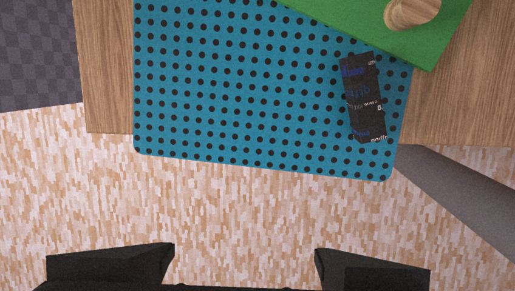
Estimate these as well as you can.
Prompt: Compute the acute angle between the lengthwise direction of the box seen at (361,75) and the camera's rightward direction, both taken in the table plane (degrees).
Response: 76

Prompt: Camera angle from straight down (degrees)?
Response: 14

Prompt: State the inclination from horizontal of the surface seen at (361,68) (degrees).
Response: 0

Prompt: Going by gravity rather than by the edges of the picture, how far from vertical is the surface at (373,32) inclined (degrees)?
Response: 90

